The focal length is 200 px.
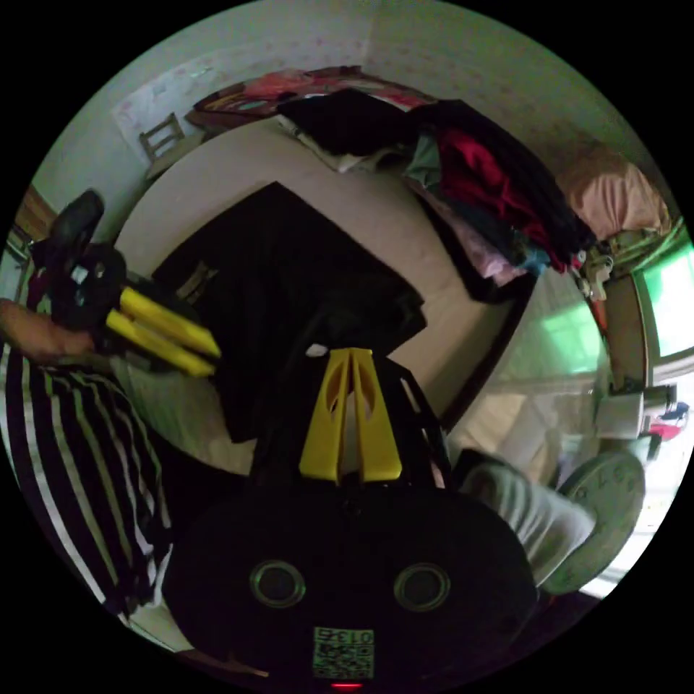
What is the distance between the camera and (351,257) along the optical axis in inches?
13.99

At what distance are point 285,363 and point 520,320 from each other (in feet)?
1.480

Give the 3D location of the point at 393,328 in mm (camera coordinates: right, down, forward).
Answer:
(75, -44, 340)

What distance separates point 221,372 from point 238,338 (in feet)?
0.221

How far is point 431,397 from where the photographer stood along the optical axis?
1.105 ft

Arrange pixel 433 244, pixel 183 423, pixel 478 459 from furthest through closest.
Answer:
1. pixel 433 244
2. pixel 183 423
3. pixel 478 459

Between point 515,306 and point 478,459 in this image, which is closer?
point 478,459

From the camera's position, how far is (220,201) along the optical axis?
35.3cm

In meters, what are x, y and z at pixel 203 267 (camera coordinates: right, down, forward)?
(-0.290, -0.172, 0.317)

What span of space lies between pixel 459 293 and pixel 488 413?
0.243 metres

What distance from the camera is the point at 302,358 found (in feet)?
1.045

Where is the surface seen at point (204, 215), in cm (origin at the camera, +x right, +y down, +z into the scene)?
(-35.3, -33.7, 34.4)

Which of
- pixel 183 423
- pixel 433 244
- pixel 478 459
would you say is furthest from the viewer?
pixel 433 244

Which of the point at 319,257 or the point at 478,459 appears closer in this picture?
the point at 478,459

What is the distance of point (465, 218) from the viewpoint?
343mm

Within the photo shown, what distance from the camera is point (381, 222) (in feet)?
1.266

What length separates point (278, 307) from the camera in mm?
329

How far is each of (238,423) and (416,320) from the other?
35.6 centimetres

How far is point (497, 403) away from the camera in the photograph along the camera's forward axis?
29.4 centimetres

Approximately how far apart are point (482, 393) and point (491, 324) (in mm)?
181

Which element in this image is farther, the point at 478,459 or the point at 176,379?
the point at 176,379

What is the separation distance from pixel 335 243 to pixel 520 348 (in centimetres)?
41.4

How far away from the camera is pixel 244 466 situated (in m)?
0.301
